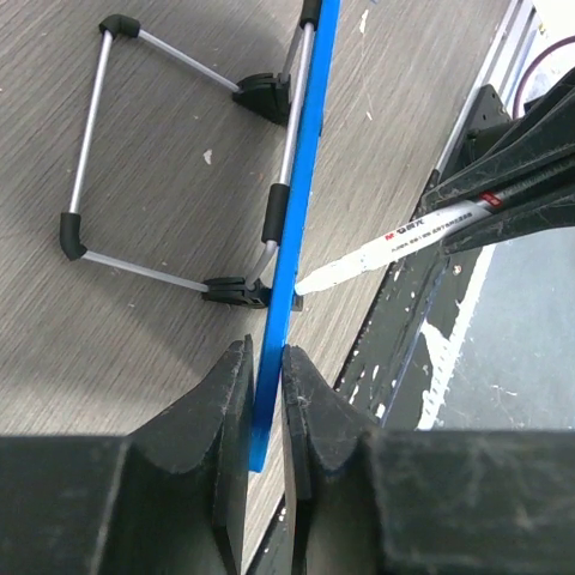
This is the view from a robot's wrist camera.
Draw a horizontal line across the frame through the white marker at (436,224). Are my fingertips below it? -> Yes.
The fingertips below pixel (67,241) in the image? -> Yes.
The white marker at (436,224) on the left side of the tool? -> no
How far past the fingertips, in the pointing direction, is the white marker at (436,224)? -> Approx. 0.054 m.
